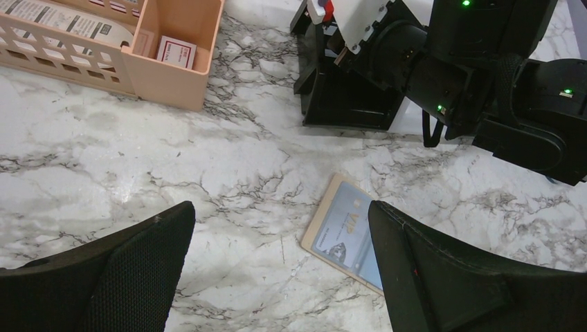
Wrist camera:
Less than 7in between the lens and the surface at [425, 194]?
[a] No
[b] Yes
[a]
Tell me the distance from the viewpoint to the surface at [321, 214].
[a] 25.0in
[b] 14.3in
[b]
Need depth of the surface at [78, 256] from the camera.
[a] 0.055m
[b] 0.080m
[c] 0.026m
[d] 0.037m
[b]
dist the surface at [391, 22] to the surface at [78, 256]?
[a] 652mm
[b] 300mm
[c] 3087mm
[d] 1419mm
[b]
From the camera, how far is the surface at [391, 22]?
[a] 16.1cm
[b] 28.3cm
[b]
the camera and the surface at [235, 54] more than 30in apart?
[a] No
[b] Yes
[a]
